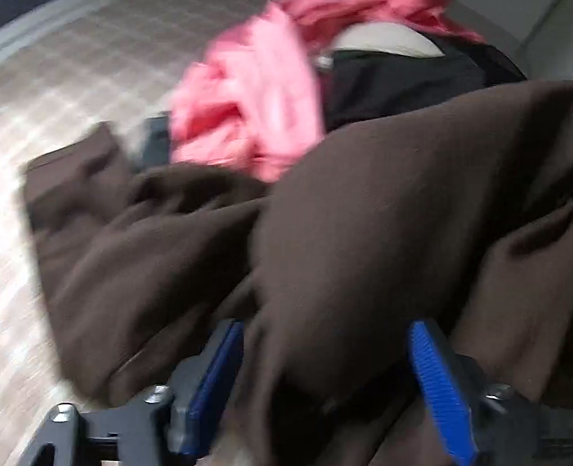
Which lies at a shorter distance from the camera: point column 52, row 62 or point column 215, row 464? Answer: point column 215, row 464
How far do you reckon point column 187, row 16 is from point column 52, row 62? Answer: about 18.9 centimeters
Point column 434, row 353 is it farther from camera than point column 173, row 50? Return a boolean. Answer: false
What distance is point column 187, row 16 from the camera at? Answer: about 39.2 centimeters
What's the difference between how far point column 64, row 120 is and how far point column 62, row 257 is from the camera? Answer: about 6.7 centimeters
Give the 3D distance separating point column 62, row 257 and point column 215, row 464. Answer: about 16.1 centimeters
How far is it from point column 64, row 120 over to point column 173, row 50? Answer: about 14.9 centimeters
